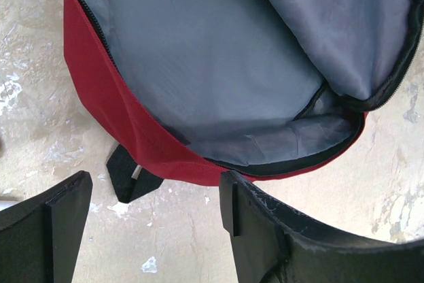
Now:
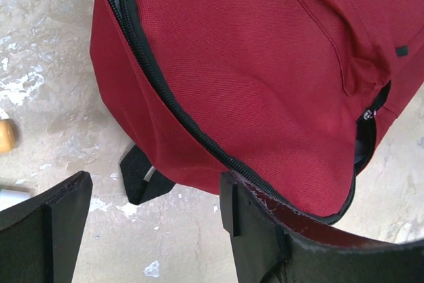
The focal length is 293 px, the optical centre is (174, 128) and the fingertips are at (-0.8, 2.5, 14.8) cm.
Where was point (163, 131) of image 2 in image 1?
[140, 127]
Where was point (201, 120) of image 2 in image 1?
[175, 113]
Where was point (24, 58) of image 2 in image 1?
out of view
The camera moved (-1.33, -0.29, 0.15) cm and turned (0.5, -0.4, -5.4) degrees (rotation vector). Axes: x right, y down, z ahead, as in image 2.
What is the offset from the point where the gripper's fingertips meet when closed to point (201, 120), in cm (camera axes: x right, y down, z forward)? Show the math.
Same point in image 1: (175, 113)
Lens distortion: small
Without the rotation = (175, 113) rotated by (-0.5, 0.4, 5.4) degrees = (178, 116)
Shift in x = 178 - 201 = -23 px
Pixels from centre = 178 - 174 = 4 px
Depth = (focal length * move right - pixels from centre * move ahead) / shift = (293 * (-1.33) - 4 * 0.15) / (-23) = (-389.69 - 0.6) / (-23) = -390.29 / (-23) = 17.0 cm
Right of the camera = (x - centre x) * depth / focal length = (201 - 174) * 17.0 / 293 = 1.6 cm
Down from the camera = (y - centre y) * depth / focal length = (120 - 128) * 17.0 / 293 = -0.5 cm
From the fingertips = (right, down, depth) - fingertips = (1.6, -0.5, 17.0) - (-0.8, 2.5, 14.8) = (2.4, -3.0, 2.2) cm
Between the fingers? no
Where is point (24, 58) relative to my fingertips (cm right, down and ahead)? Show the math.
Same point in image 1: out of view, so can't triangulate
Depth ≈ 22.5 cm
Right of the camera ≈ -11.7 cm
Down from the camera ≈ -5.5 cm
From the fingertips = (right, down, depth) - fingertips = (-11.7, -5.5, 22.5) - (-0.8, 2.5, 14.8) = (-10.9, -8.0, 7.7) cm
Between the fingers? no
